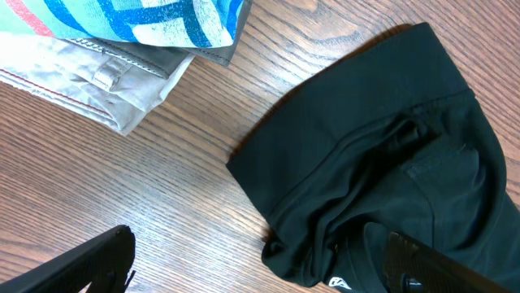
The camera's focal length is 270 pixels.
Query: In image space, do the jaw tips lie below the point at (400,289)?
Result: No.
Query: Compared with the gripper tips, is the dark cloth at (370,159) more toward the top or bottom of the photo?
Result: The dark cloth at (370,159) is nearer the top of the photo than the gripper tips.
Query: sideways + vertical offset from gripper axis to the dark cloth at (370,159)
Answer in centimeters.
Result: To line the gripper up with the dark cloth at (370,159) in its own frame, it should move 9.0 centimeters right and 3.1 centimeters down.
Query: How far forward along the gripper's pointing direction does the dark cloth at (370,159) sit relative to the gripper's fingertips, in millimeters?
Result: The axial distance from the jaws to the dark cloth at (370,159) is 117 millimeters.
